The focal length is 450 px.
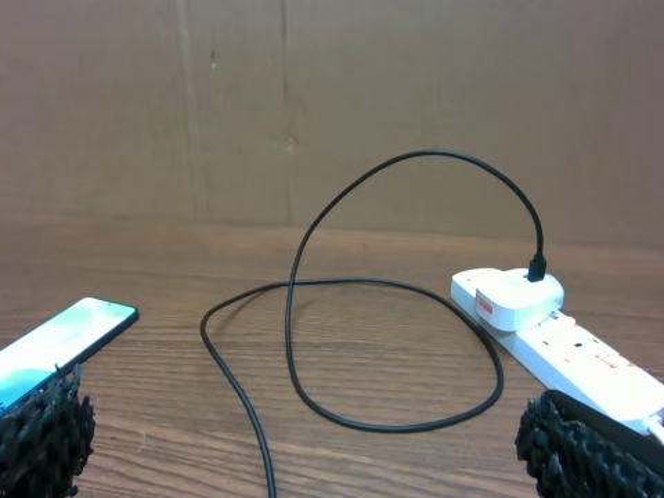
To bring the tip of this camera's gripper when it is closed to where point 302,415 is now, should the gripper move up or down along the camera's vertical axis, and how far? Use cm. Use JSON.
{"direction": "down", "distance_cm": 8.9}

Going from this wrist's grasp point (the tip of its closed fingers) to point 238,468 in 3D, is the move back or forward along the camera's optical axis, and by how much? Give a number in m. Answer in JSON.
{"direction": "forward", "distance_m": 0.196}

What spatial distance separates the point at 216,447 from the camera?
0.306 meters

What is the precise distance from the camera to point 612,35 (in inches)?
19.79

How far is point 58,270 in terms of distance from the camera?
1.764 feet

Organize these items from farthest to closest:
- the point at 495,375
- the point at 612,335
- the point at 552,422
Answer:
the point at 612,335, the point at 495,375, the point at 552,422

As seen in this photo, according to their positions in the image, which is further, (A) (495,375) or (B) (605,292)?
(B) (605,292)

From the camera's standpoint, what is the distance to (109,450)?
0.994ft

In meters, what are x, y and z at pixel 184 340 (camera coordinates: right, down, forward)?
(-0.137, 0.085, 0.412)

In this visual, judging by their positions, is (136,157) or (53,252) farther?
(136,157)

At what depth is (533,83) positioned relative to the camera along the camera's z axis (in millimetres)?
534

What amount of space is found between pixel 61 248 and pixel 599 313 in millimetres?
652

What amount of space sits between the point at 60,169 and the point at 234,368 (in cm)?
51.2

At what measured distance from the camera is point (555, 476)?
8.9cm

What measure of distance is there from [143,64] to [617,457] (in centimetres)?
67.2

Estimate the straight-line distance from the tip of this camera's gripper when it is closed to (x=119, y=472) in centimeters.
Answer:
26.1

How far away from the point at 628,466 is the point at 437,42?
54.7 centimetres

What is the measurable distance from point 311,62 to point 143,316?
1.199 ft

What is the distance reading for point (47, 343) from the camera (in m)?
0.395

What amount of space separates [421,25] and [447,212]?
0.770 ft

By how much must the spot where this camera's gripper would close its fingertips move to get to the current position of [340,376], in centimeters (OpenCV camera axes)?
(1.1, 7.1, 27.5)

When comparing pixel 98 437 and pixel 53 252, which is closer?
pixel 98 437

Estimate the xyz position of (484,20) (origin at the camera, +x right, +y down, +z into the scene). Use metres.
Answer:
(0.175, -0.263, 0.517)

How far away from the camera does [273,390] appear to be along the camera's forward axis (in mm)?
355

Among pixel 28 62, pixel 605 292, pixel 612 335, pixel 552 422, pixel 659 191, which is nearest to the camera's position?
pixel 552 422

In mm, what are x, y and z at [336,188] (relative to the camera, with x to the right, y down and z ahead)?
(6, -83, 624)

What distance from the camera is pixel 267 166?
0.628 metres
